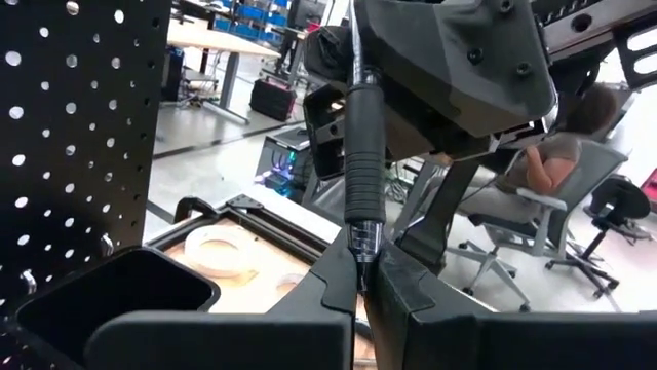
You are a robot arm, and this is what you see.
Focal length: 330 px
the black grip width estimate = 11 mm.
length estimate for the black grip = 41 mm.
